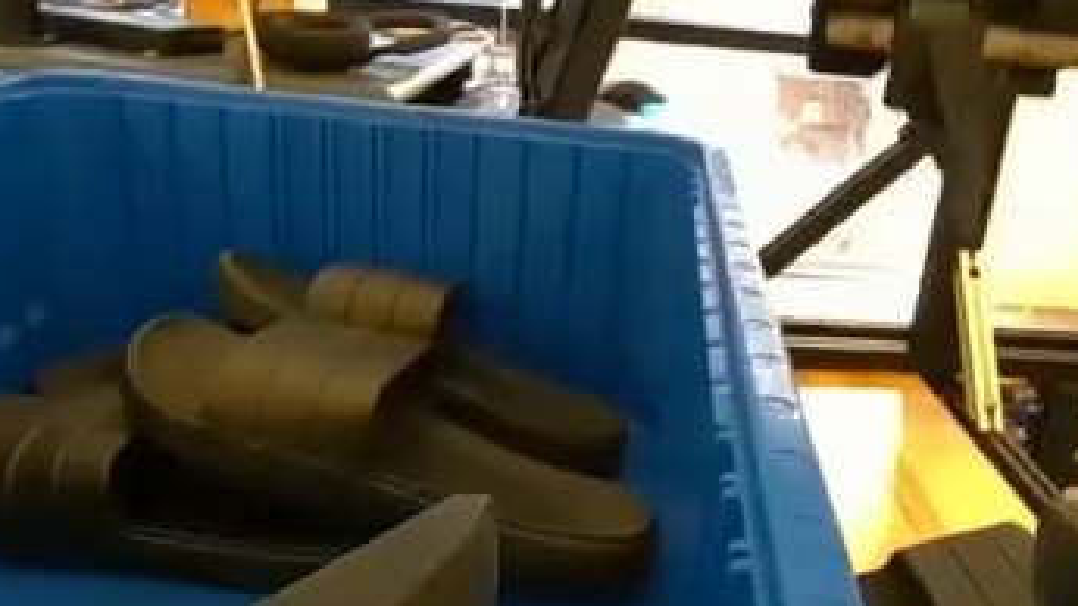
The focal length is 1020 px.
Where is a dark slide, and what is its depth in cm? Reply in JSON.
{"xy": [539, 417], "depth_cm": 57.3}
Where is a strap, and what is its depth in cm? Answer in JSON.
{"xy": [373, 298], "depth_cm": 56.9}
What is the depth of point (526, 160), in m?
0.596
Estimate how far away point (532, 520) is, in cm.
47.6
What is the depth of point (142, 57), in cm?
106.2
